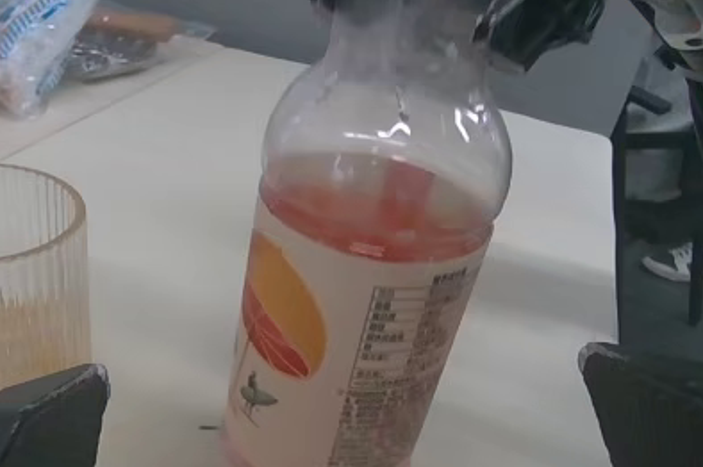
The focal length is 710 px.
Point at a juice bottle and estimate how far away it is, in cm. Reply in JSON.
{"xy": [386, 154], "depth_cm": 17.2}
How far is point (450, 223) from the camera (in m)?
0.176
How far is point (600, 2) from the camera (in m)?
0.201
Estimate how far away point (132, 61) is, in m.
0.614
